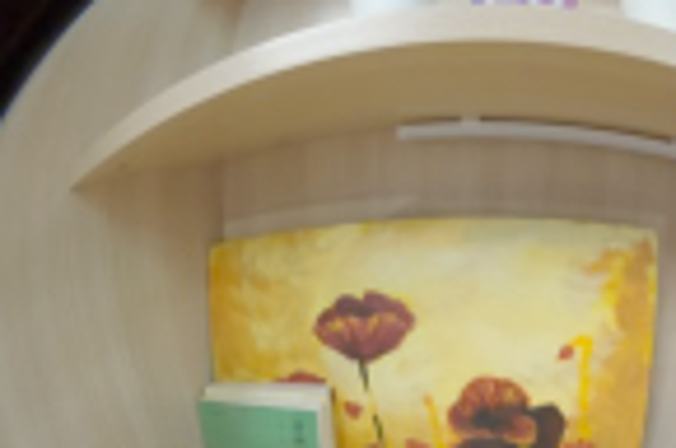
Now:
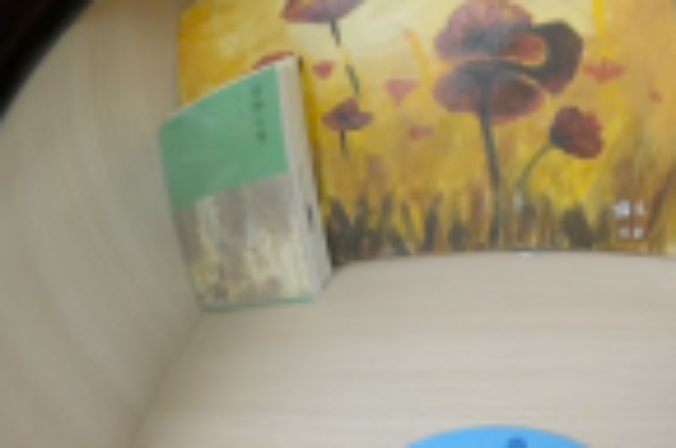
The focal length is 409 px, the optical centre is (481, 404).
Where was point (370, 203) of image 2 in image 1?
out of view
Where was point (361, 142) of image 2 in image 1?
out of view
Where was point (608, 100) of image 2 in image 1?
out of view
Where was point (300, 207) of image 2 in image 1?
out of view
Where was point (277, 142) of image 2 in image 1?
out of view
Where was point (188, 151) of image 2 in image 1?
[230, 444]
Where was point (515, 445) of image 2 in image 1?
out of view
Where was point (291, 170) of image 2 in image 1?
out of view
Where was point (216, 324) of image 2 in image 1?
out of view
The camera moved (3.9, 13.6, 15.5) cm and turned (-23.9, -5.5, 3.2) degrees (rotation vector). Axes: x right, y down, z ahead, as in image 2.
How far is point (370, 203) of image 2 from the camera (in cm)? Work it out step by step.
Match in image 1: out of view, so can't triangulate
Depth by eye: about 33.4 cm
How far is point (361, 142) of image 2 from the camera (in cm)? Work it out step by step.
Match in image 1: out of view, so can't triangulate
Depth by eye: about 29.4 cm
